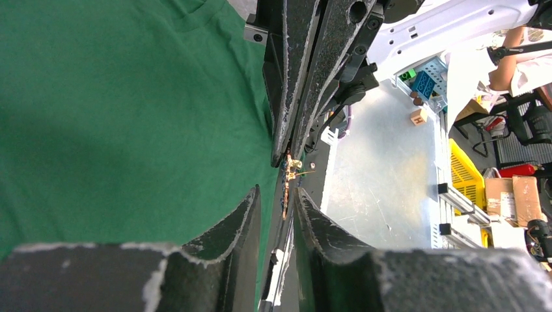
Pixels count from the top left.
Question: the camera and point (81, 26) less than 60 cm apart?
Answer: Yep

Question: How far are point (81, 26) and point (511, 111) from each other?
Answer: ~386.9 cm

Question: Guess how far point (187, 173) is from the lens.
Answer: Depth: 36.0 cm.

